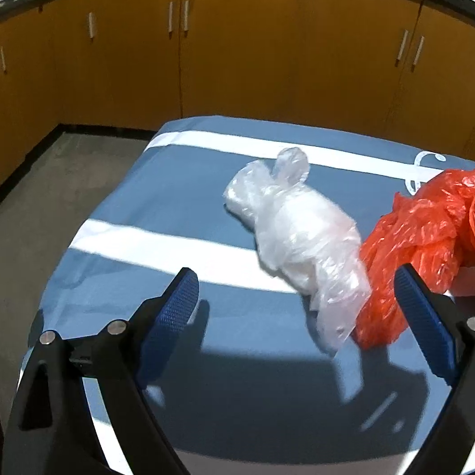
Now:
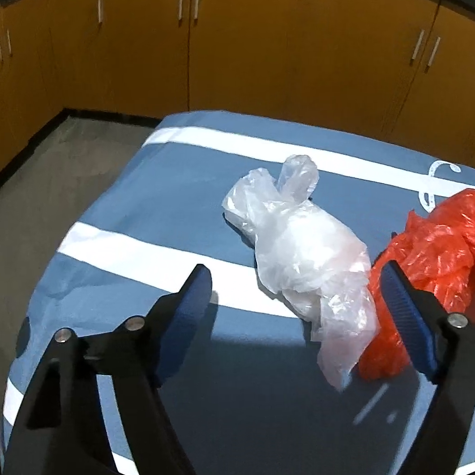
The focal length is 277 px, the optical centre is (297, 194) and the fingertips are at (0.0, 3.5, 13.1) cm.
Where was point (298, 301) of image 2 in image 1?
[297, 275]
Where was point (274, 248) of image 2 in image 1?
[272, 225]
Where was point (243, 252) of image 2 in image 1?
[244, 236]
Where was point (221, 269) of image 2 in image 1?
[223, 253]
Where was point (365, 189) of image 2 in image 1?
[356, 180]
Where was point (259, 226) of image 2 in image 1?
[258, 208]
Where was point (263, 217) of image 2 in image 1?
[261, 200]
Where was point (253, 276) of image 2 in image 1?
[254, 258]
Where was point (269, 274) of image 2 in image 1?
[268, 250]
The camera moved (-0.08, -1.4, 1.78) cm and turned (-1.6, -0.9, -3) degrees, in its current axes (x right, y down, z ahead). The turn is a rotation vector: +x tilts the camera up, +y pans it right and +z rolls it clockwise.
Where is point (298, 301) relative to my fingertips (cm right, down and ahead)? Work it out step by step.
Same point in image 1: (297, 275)
Lens distortion: too large to triangulate
Depth by eye ≈ 12.9 cm
Right of the camera ≈ 0.1 cm
Down from the camera ≈ 5.3 cm
Offset = (right, down, depth) - fingertips = (0.1, 5.3, 12.9) - (0.0, 3.5, 13.1) = (0.1, 1.8, -0.2) cm
Between the fingers? maybe
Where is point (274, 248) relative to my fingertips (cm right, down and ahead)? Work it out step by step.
Same point in image 1: (272, 225)
Lens distortion: small
Corrected for the turn = (272, 225) rotated by (1.6, 0.9, 3) degrees = (275, 216)
Shift in y = 216 - 248 = -32 px
Pixels from centre = 216 - 194 = 22 px
Depth = (focal length · move down - pixels from centre · move ahead) / shift = (277 · (-1.4) - 22 · 1.78) / (-32) = (-387.8 - 39.16) / (-32) = -426.96 / (-32) = 13.3 cm
Right of the camera = (x - centre x) · depth / focal length = (274 - 297) · 13.3 / 277 = -1.1 cm
Down from the camera = (y - centre y) · depth / focal length = (248 - 194) · 13.3 / 277 = 2.6 cm
Offset = (right, down, depth) - fingertips = (-1.1, 2.6, 13.3) - (0.0, 3.5, 13.1) = (-1.1, -0.9, 0.2) cm
Between the fingers? yes
